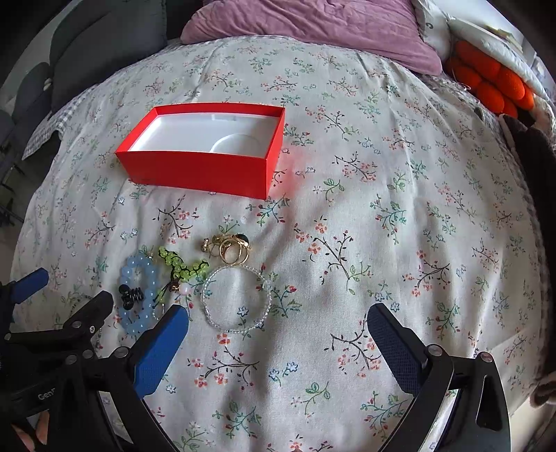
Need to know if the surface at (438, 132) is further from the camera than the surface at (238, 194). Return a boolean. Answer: True
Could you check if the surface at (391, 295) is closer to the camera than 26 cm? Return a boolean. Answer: True
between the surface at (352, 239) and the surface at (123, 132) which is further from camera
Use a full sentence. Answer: Seen from the camera, of the surface at (352, 239) and the surface at (123, 132) the further one is the surface at (123, 132).
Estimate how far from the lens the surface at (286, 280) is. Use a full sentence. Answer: In camera coordinates, the surface at (286, 280) has a depth of 18 cm.
